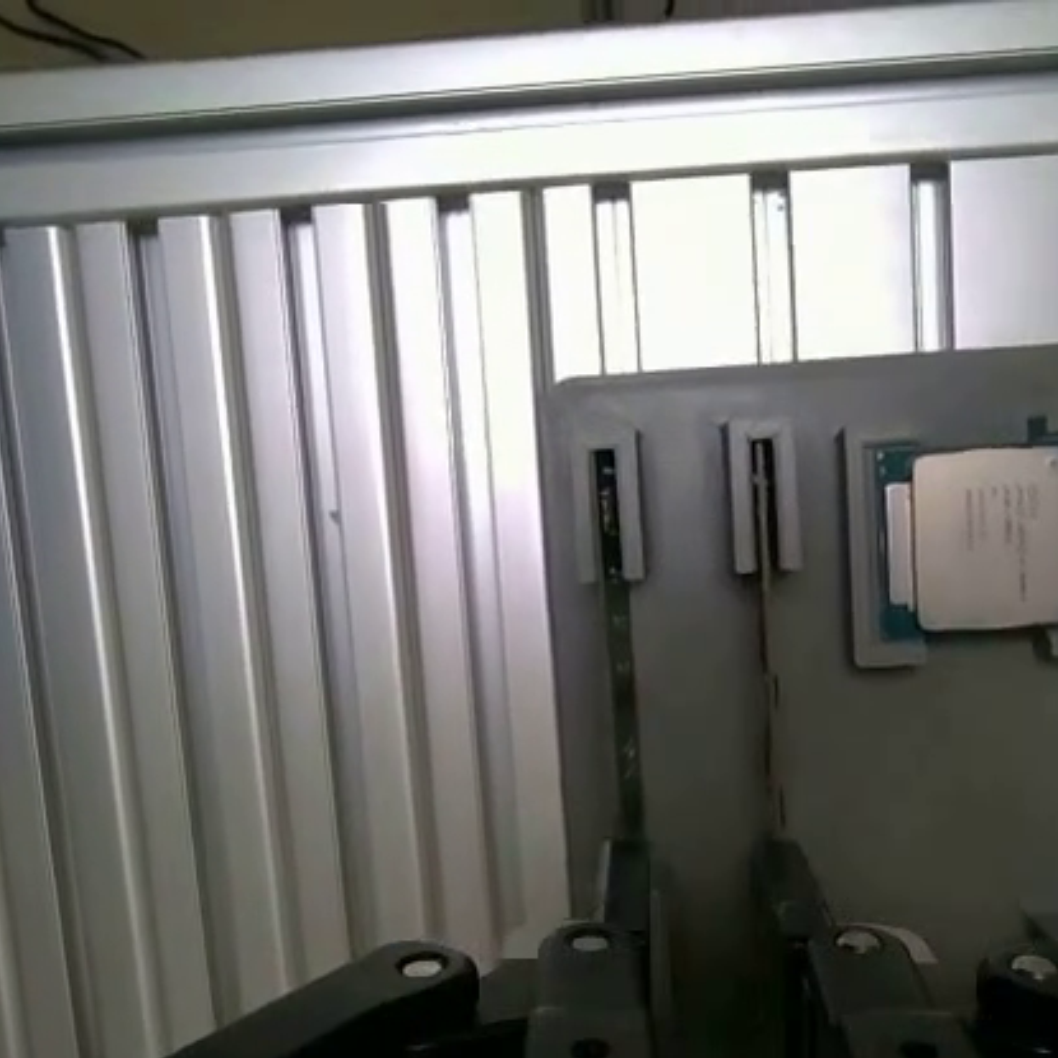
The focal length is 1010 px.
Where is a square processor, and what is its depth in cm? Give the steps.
Location: (990, 516)
Opposite edges: (986, 450), (998, 628)
Size in the image = √((998 - 986)² + (628 - 450)²) = 178 px
True size ≈ 4.2 cm
Depth = focal length · true size / size in the image = 1010 · 4.2 / 178 = 23.8 cm
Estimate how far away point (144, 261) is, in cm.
25.6
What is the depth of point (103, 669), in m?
0.265
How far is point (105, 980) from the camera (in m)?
0.275
